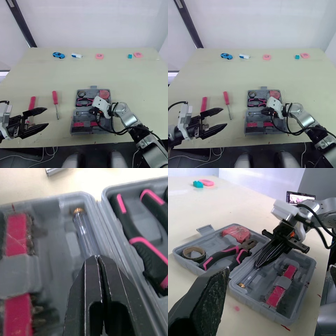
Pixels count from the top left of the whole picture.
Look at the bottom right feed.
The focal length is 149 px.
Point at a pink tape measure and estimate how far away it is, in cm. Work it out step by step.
Position in the image: (235, 233)
Edges: (225, 229), (249, 237)
Size in pixels = √((249 - 225)² + (237 - 229)²) = 25 px
Real size ≈ 6.1 cm
Depth = focal length × real size / size in pixels = 149 × 6.1 / 25 = 36.4 cm
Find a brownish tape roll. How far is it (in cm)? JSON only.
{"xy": [194, 259], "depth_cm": 25.4}
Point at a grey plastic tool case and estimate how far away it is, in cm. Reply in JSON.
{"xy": [302, 269], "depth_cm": 31.9}
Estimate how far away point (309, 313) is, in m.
0.24
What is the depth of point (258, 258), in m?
0.29
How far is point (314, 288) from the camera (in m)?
0.29
